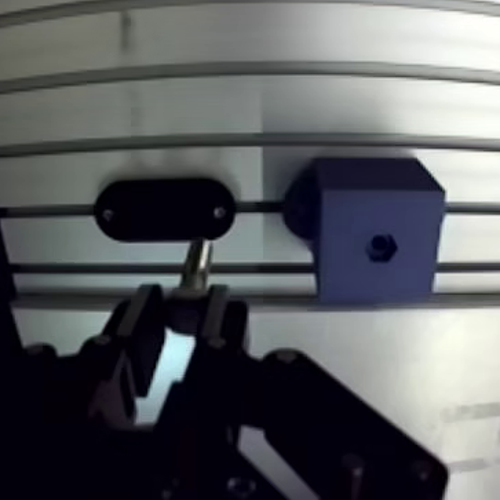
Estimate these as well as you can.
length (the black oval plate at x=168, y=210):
0.103 m.
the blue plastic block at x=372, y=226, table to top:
0.068 m.
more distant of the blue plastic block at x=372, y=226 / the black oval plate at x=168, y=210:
The black oval plate.
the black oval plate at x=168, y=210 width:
0.042 m.
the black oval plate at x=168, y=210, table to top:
0.018 m.
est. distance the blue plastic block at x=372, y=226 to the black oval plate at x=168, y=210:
0.144 m.
